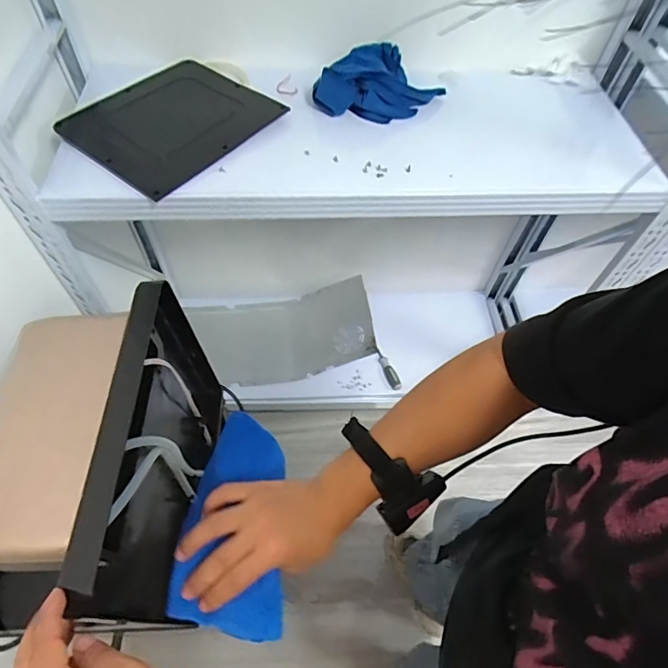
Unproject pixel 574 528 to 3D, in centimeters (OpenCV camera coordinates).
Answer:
(17.3, 13.9, 32.8)

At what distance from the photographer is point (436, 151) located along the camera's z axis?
0.932 metres

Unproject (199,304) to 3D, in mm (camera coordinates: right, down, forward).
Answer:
(-443, -96, 1512)

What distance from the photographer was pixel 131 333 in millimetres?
481

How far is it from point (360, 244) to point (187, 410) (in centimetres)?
85.2

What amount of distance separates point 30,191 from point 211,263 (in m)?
0.689

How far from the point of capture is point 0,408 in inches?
16.88

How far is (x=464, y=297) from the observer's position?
1625 mm

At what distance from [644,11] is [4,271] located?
1.293m

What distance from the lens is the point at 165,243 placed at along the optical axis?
131.0 cm

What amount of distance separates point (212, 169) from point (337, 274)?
0.752 m

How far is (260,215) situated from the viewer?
777mm

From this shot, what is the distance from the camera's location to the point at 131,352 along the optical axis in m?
0.478

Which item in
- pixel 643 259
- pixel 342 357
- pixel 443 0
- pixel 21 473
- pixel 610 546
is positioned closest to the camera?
pixel 610 546

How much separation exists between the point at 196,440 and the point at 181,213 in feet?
1.213

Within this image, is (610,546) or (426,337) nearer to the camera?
(610,546)

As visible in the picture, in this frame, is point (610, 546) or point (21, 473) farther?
point (21, 473)

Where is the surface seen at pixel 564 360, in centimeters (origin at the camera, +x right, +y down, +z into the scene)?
(17.2, 1.9, 34.1)

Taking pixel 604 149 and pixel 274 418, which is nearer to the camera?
pixel 604 149

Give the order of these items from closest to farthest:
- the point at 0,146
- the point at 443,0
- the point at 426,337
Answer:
the point at 0,146 < the point at 443,0 < the point at 426,337

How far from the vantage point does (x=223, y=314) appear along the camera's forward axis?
4.852 ft

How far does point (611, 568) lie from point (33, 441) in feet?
1.513

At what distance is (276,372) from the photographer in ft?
4.619
